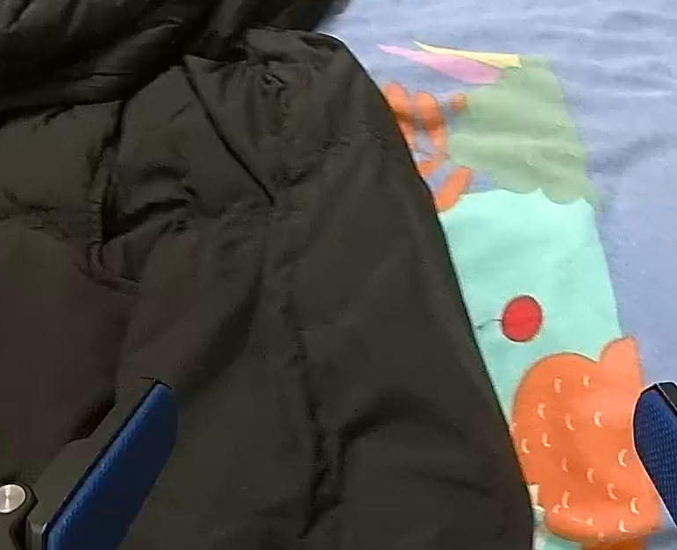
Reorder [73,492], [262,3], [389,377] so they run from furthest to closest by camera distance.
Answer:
[262,3] → [389,377] → [73,492]

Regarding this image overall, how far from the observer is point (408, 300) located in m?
0.171

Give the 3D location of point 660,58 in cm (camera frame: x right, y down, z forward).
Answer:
(21.2, -14.2, 29.2)

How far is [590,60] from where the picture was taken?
11.66 inches

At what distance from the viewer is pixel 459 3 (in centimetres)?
35.1

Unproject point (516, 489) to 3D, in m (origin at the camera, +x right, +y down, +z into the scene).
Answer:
(0.051, 0.065, 0.146)

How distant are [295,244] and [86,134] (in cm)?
15.1

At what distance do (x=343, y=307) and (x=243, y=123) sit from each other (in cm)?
13.4

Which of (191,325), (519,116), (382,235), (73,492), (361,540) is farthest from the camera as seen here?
(519,116)

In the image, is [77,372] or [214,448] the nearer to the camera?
[214,448]

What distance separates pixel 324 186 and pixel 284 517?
4.72 inches

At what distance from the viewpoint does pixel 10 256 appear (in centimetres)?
22.4

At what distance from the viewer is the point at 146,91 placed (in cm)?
28.7

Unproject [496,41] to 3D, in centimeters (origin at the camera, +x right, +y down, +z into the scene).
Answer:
(10.1, -15.1, 31.7)

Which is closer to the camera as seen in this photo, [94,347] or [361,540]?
[361,540]

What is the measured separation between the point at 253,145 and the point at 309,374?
13.1cm

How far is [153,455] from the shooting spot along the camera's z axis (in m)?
0.098

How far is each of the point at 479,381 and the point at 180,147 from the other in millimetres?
182

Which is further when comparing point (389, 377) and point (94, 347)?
point (94, 347)

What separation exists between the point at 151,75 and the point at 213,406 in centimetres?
21.5

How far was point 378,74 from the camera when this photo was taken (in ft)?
1.026

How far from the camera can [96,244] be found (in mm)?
237

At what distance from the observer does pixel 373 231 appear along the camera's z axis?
186 mm
